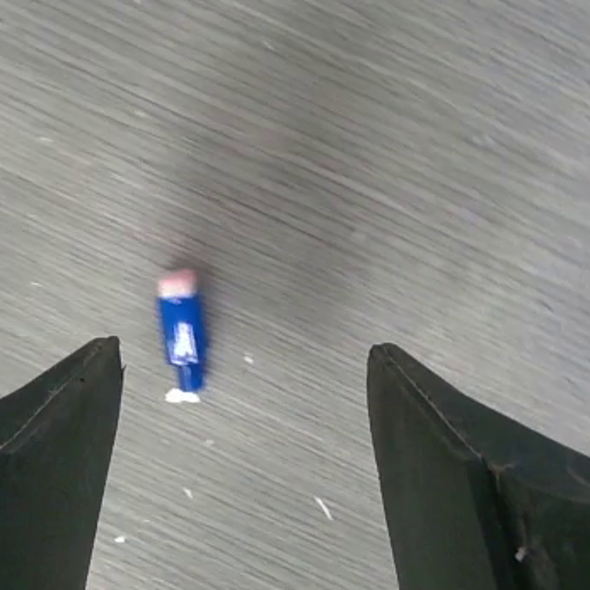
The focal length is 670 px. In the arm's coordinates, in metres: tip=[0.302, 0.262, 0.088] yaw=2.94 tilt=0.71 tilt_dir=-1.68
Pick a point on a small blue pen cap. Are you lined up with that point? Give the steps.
Small blue pen cap: pixel (179, 290)
Where the gripper would land, going straight down: (263, 291)
Offset right in the picture ≈ -0.027 m
Offset up in the picture ≈ 0.001 m
Picture right, in the arm's axes = (cos(yaw), sin(yaw)) = (cos(2.94), sin(2.94)) = (-0.980, 0.200)
Picture up, in the arm's axes = (-sin(yaw), cos(yaw)) = (-0.200, -0.980)
Move = offset right × picture right + offset up × picture up = -0.027 × (-0.980, 0.200) + 0.001 × (-0.200, -0.980) = (0.026, -0.006) m
New position = tip + move = (0.302, 0.262) + (0.026, -0.006) = (0.328, 0.256) m
Distance to move = √(0.026² + (-0.006)²) = 0.027 m
Lined up (within 0.02 m)? 0.027 ≥ 0.02, so no
